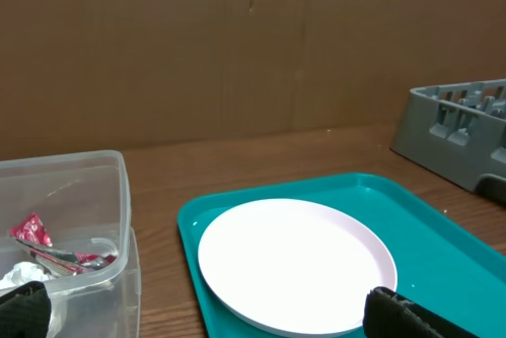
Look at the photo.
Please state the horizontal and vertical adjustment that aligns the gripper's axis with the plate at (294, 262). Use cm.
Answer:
Aligning the claw with the plate at (294, 262) in the gripper frame takes 9 cm to the right and 15 cm down.
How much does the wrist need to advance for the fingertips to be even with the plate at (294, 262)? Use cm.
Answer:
Roughly 20 cm.
